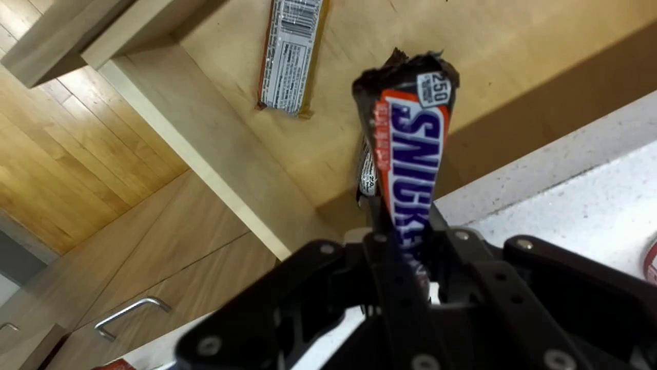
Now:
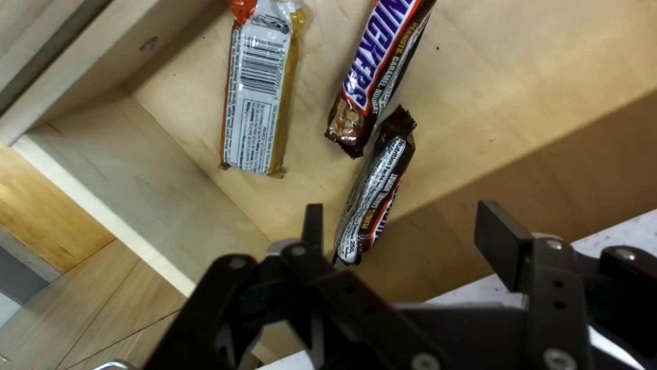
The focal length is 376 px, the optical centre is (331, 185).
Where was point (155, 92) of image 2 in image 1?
[200, 39]
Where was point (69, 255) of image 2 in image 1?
[67, 237]
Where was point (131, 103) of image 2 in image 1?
[179, 49]
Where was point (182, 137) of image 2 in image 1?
[222, 82]
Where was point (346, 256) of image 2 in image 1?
[367, 190]
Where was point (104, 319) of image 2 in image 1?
[121, 278]
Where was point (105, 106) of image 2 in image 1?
[162, 48]
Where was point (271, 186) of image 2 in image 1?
[297, 128]
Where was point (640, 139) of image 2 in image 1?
[612, 81]
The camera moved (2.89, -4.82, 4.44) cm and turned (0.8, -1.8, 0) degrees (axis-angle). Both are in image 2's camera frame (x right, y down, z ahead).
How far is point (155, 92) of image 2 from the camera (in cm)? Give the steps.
In image 1: (200, 39)
Lens distortion: small
With the camera's turn undone = (200, 39) rotated by (-0.8, 1.8, 0) degrees = (214, 46)
Parallax in x = 214 − 155 = 59 px
Pixels from centre = 214 − 331 = -117 px
Depth = (focal length × move right − pixels from centre × move ahead) / parallax = (376 × 2.89 − (-117) × 4.44) / 59 = (1086.64 − (-519.48)) / 59 = 1606.12 / 59 = 27.2 cm
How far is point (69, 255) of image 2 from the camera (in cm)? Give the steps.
In image 1: (67, 237)
Lens distortion: small
With the camera's turn undone = (67, 237) rotated by (-0.8, 1.8, 0) degrees = (84, 241)
Parallax in x = 84 − 69 = 15 px
Pixels from centre = 84 − 331 = -247 px
Depth = (focal length × move right − pixels from centre × move ahead) / parallax = (376 × 2.89 − (-247) × 4.44) / 15 = (1086.64 − (-1096.68)) / 15 = 2183.32 / 15 = 145.6 cm
